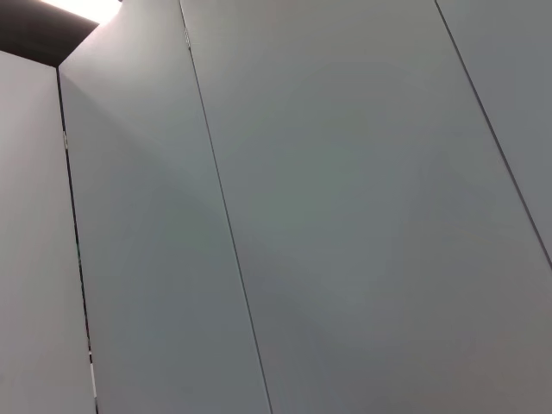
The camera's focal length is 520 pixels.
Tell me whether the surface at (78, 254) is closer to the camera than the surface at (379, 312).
No

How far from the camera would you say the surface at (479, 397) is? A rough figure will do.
0.50 m

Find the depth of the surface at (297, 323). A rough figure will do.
0.66 m

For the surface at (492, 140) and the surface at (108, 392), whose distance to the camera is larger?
The surface at (108, 392)

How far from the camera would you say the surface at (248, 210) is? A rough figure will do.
0.74 m

